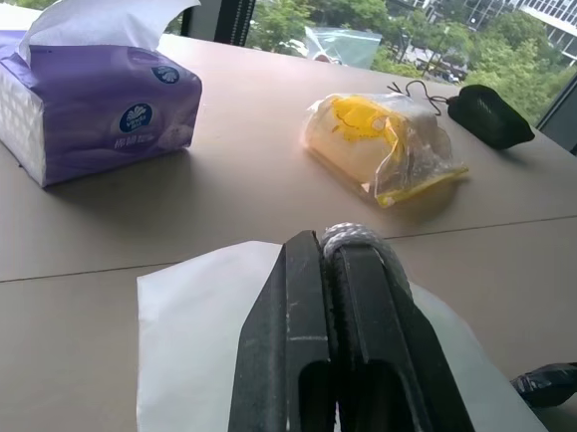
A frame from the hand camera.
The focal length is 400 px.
Of the purple tissue box at pixel [85, 102] and the point at [249, 163], the one in front from the camera's view is the purple tissue box at pixel [85, 102].
Of the point at [355, 268] and the point at [8, 208], the one in front from the camera's view is the point at [355, 268].
Of the point at [277, 234] and the point at [79, 250], the one in front from the camera's view is the point at [79, 250].
